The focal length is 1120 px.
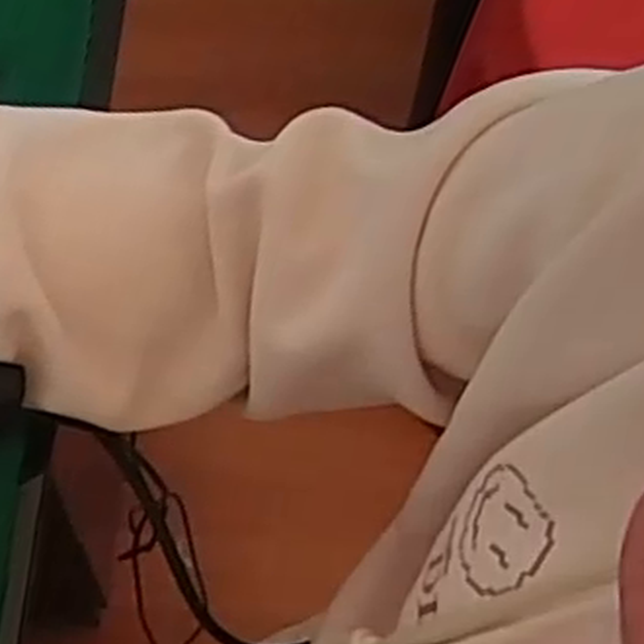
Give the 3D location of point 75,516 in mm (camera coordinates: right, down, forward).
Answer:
(-233, 184, 1036)

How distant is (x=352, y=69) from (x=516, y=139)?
106.7 cm

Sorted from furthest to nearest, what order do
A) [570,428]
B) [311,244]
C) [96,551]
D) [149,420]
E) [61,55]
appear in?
1. [96,551]
2. [61,55]
3. [149,420]
4. [311,244]
5. [570,428]

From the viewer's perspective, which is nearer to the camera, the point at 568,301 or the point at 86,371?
the point at 568,301

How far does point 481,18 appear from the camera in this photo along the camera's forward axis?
1141mm

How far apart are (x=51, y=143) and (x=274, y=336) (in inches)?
5.16

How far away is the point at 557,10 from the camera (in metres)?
1.136

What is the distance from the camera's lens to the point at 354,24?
141.7cm

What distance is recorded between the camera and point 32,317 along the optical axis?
414 millimetres

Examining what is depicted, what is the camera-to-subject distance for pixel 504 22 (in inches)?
44.90

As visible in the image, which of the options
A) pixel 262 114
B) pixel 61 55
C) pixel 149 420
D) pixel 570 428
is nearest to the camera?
pixel 570 428

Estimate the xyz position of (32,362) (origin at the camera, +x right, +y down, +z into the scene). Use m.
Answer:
(-0.114, 0.016, 0.431)

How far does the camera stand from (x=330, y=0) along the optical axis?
1429 mm

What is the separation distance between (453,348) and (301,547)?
2.428 ft

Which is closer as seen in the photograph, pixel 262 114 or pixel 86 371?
pixel 86 371

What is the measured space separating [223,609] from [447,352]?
758 mm

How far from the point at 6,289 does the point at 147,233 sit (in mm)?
78

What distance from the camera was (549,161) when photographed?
36.1 centimetres

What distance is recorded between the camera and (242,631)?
3.639ft

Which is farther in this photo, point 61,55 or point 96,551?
point 96,551

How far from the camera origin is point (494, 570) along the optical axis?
1.144 feet

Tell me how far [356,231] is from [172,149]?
0.109 m

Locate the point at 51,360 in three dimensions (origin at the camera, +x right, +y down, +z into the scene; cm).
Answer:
(-10.6, 1.5, 43.1)
